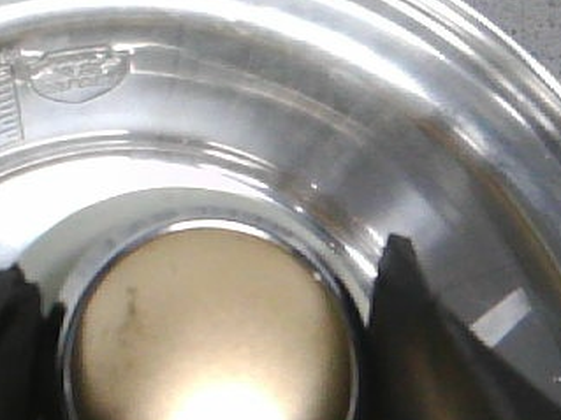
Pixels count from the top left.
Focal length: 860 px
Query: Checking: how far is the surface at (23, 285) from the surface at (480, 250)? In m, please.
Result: Around 0.15 m, point to point.
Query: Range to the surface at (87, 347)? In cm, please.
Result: 11 cm.
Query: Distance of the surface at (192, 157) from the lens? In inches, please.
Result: Its depth is about 10 in.
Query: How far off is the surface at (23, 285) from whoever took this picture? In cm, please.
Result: 11 cm from the camera.
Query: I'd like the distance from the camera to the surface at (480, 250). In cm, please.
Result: Looks like 23 cm.
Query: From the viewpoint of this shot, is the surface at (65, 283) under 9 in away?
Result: yes
